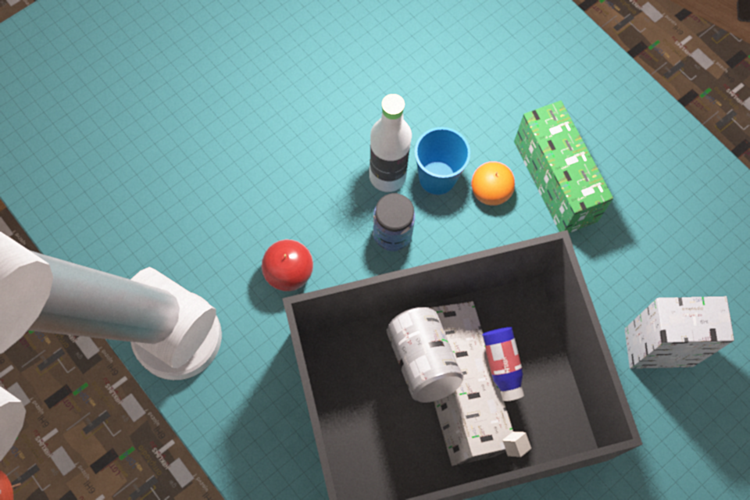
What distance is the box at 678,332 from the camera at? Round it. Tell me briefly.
The depth at the box at 678,332 is 1.2 m.

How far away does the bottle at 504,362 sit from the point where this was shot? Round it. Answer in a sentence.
The bottle at 504,362 has a depth from the camera of 1.2 m.

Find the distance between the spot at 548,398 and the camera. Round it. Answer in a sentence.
The distance from the camera to the spot at 548,398 is 1.3 m.

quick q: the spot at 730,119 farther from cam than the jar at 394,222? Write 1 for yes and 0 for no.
1

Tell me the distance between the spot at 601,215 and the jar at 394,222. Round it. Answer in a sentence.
From the spot at 601,215 to the jar at 394,222 it is 0.3 m.

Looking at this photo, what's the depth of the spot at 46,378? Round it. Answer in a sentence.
The spot at 46,378 lies at roughly 2.3 m from the camera.

